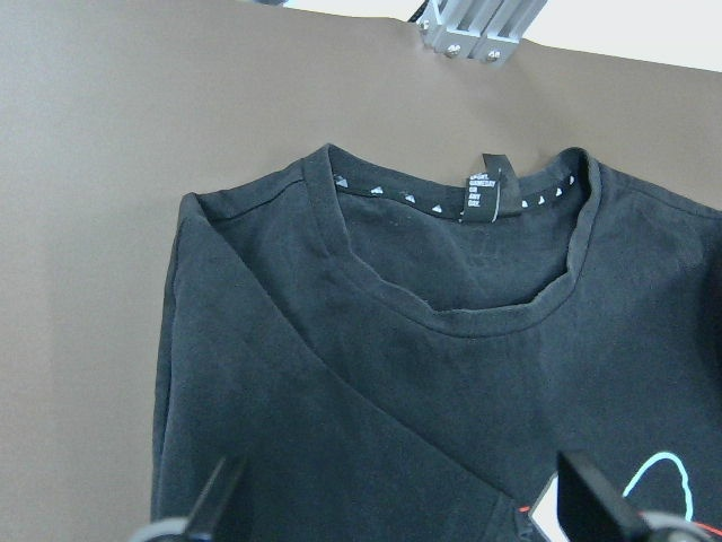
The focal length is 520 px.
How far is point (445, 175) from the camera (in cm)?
34.4
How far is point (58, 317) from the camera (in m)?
0.233
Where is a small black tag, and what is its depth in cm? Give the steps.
Location: (482, 189)
Endpoints: (478, 221), (486, 174)
Size in pixels = √((486 - 478)² + (221 - 174)²) = 48 px
Physical size ≈ 2.9 cm
Depth = focal length × physical size / size in pixels = 520 × 2.9 / 48 = 31.4 cm
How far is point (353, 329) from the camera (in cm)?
27.5
